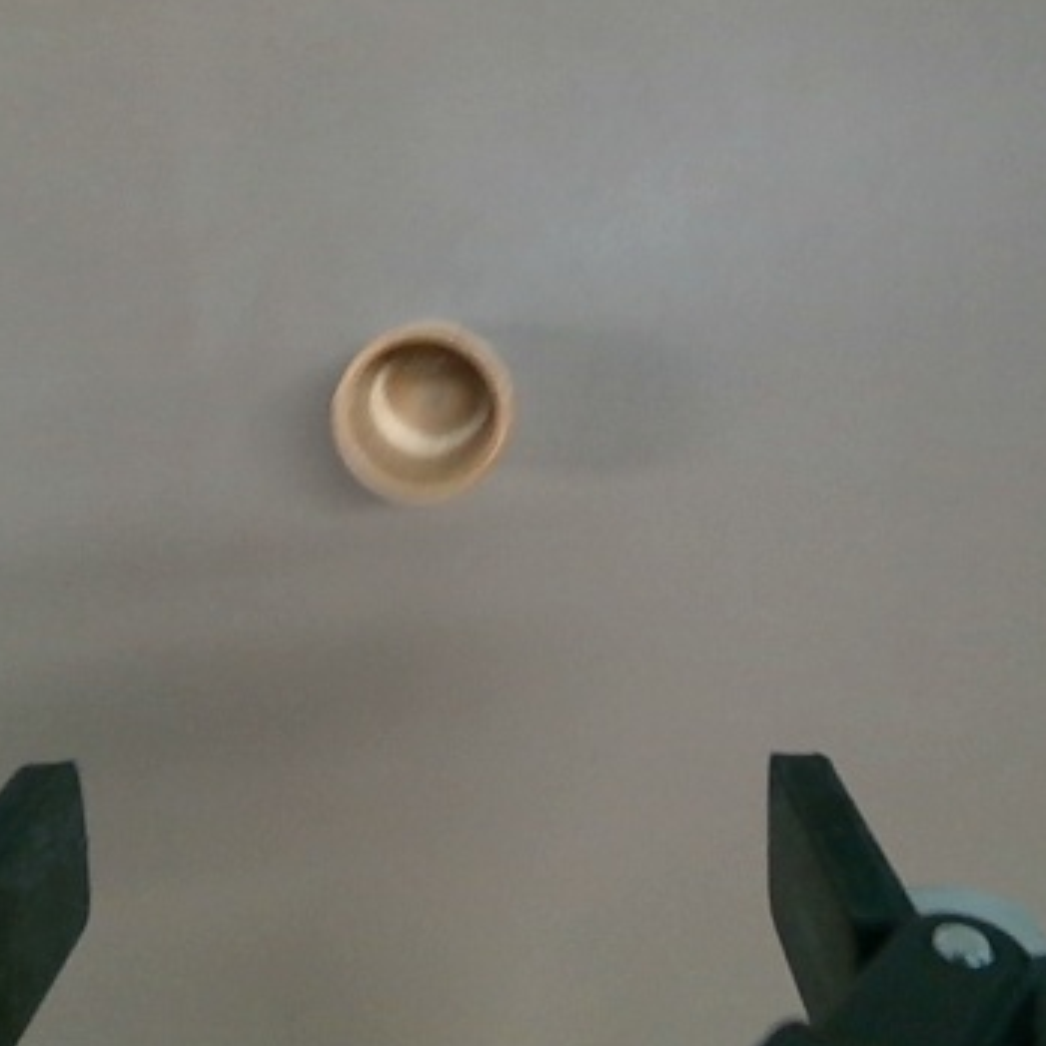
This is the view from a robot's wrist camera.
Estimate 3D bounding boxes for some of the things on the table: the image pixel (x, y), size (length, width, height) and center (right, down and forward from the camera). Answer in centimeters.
- small wooden bowl: [424, 412], [8.7, 8.6, 8.4], [-5.2, -6.2, 61.0] cm

